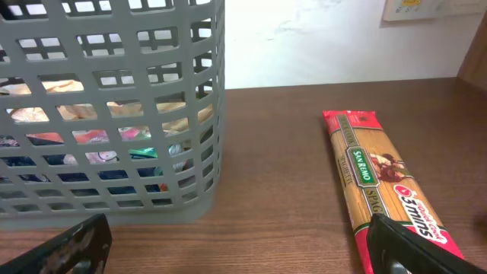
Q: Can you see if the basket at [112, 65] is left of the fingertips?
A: Yes.
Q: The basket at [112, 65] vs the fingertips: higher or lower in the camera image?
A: Higher.
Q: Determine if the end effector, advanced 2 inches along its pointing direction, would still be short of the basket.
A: Yes.
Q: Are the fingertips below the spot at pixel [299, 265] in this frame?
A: No.
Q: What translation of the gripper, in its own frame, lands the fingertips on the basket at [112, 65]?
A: Left 3.3 inches, up 1.8 inches, forward 3.6 inches.
